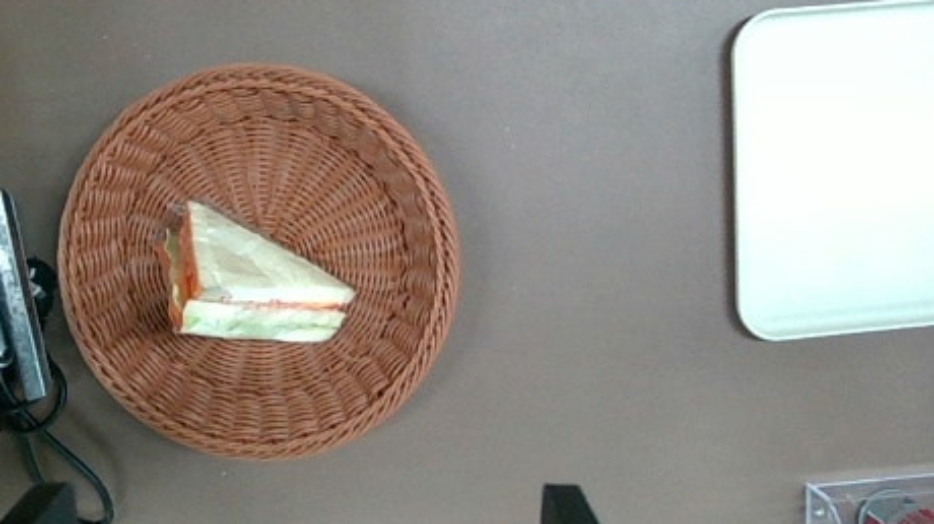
Q1. how far is the sandwich off the gripper centerline, left or right? [centimetres] Reply in plain English.
A1. The side offset from the fingertips to the sandwich works out to 6.5 centimeters left.

Q2. Which way, and how far, should the hand shift sideways to be centered on the round reddish-brown wicker basket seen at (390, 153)? [centimetres] Reply in plain English.
A2. To line the gripper up with the round reddish-brown wicker basket, it needs to move 2.6 centimeters right.

Q3. Give the vertical distance between the gripper's pointing direction and the round reddish-brown wicker basket in the hand-mounted camera view. [centimetres] Reply in plain English.
A3. In the gripper frame, the vertical correction needed to align with the round reddish-brown wicker basket is 4.9 centimeters up.

Q4. In gripper-forward terms, how far away is the sandwich from the tips? [centimetres] Reply in plain English.
A4. The forward distance from the fingertips along the approach axis to the sandwich is 35.8 centimeters.

Q5. What is the depth gap between the gripper fingertips and the round reddish-brown wicker basket, along the approach direction only? [centimetres] Reply in plain English.
A5. Along the gripper's pointing direction, the round reddish-brown wicker basket lies ahead of the fingertips by 42.2 centimeters.

